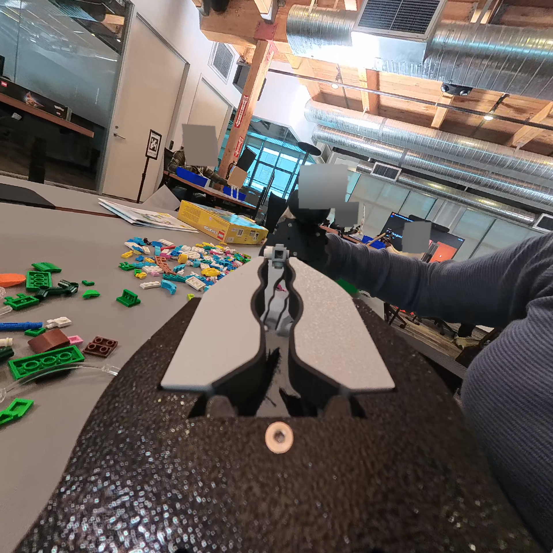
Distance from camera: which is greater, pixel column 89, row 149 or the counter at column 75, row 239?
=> pixel column 89, row 149
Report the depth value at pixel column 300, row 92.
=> approximately 4.57 metres
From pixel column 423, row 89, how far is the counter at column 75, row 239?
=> approximately 5.20 metres
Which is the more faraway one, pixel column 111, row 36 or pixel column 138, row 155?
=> pixel column 138, row 155
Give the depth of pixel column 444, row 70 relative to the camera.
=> approximately 2.18 metres
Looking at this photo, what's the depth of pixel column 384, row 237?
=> approximately 3.67 metres
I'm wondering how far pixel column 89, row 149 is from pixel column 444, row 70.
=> approximately 4.42 metres
